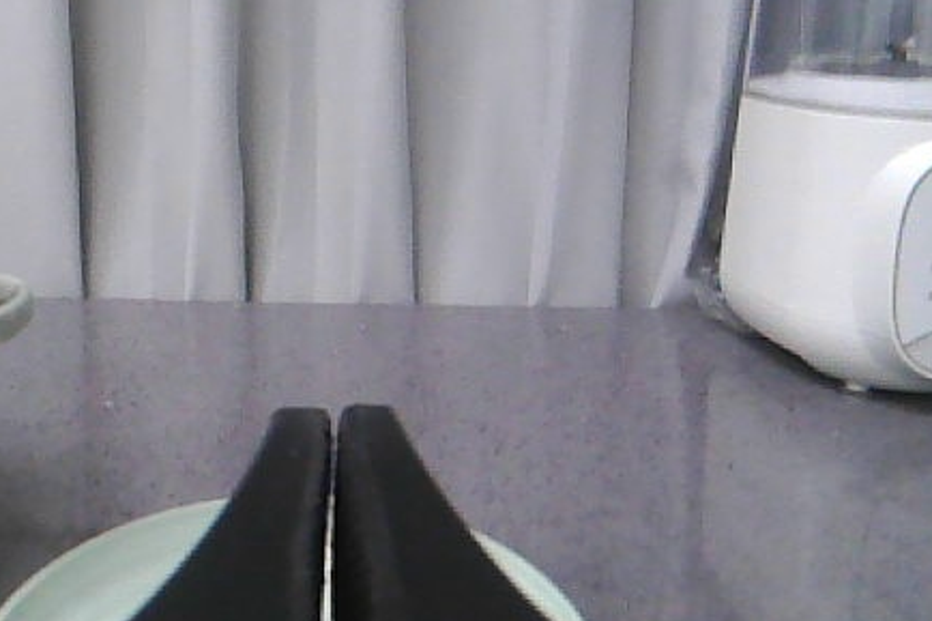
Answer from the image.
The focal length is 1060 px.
**On which side should I place a label so it stays clear of the pale plate at pixel (82, 598), left or right?**
Right

**Which way should the wrist camera pan, left or right, to push the pale plate at pixel (82, 598) out of the image soonest?**
Right

